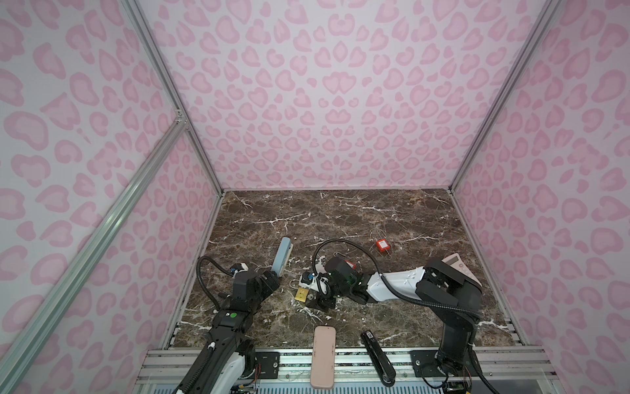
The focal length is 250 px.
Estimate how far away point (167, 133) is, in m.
0.863
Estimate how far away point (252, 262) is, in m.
0.975
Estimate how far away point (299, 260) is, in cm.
98.2
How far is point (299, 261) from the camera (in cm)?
98.0
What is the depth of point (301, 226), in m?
1.089
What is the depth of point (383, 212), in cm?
113.9
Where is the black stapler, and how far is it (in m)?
(386, 371), 0.690 m
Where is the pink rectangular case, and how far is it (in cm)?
(323, 365), 72.4 cm
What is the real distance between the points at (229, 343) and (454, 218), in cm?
100.9
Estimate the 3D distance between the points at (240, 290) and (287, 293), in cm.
28.6
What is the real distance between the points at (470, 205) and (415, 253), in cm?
40.6
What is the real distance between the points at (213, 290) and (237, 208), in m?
0.393
